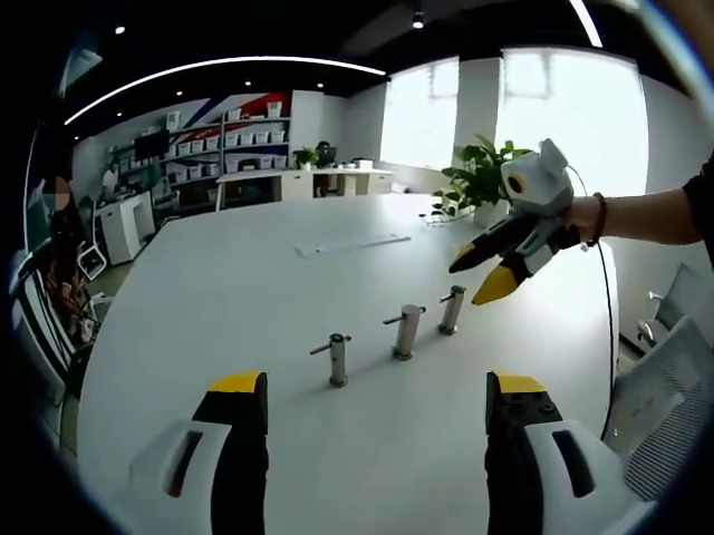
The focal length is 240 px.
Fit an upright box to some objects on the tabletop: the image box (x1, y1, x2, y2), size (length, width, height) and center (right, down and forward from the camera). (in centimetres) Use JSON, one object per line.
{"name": "metal cylinder with handle", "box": [310, 333, 351, 388], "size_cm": [3.3, 0.9, 6.4], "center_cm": [-2.5, 9.0, 20.6]}
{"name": "metal cylinder with handle", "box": [383, 304, 426, 361], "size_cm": [3.8, 1.6, 6.6], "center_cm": [4.7, 7.3, 24.6]}

